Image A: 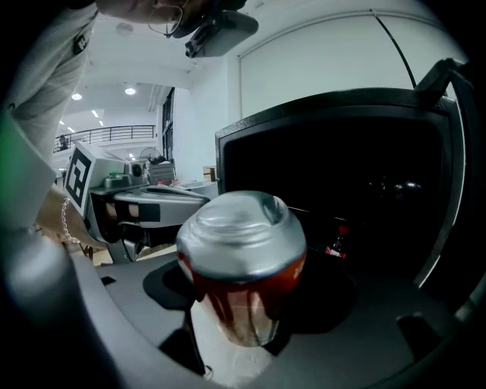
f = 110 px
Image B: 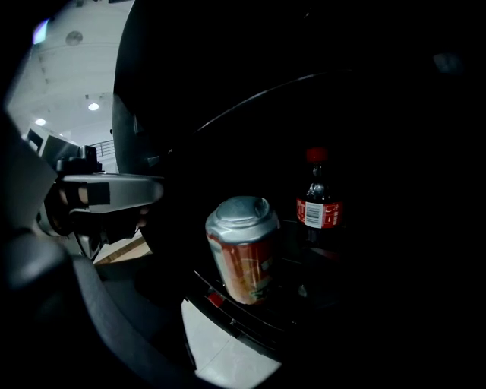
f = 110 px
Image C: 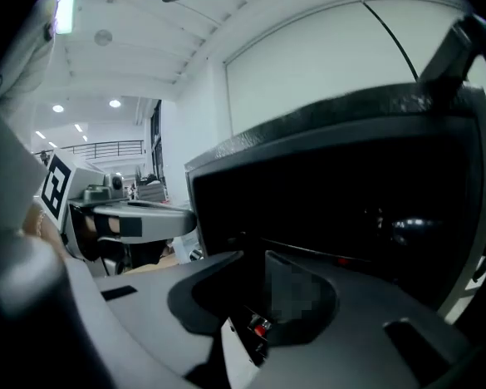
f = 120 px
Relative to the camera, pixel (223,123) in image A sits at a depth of 127 centimeters.
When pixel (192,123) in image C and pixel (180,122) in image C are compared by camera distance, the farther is pixel (180,122) in image C.
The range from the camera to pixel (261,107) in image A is 108 centimeters.
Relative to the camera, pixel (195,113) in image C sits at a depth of 153 centimeters.
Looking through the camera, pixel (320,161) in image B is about 12 centimeters away.
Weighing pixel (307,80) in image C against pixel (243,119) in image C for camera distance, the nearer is pixel (307,80) in image C.
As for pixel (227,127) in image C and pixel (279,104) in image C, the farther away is pixel (227,127) in image C.
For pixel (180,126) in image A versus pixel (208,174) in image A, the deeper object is pixel (180,126) in image A.
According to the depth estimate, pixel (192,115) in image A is 176 centimeters from the camera.
